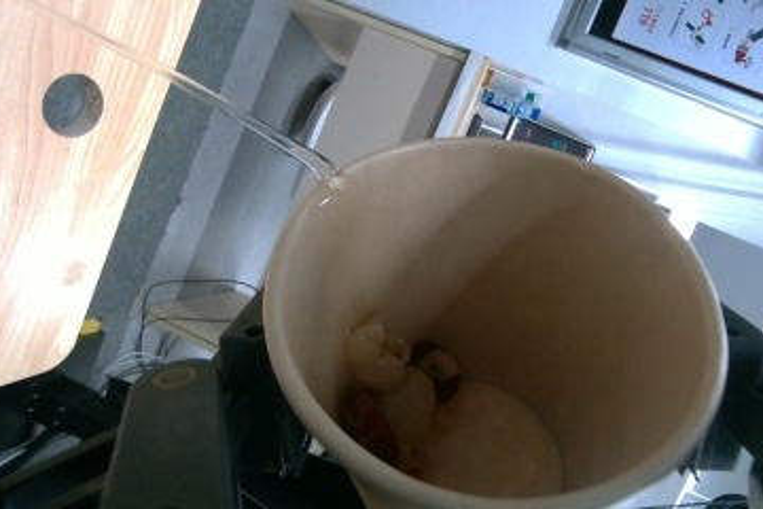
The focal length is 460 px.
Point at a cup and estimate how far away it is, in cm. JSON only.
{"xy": [484, 240], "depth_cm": 12.1}
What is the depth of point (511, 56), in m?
1.407
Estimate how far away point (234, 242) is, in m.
1.925
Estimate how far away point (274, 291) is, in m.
0.071
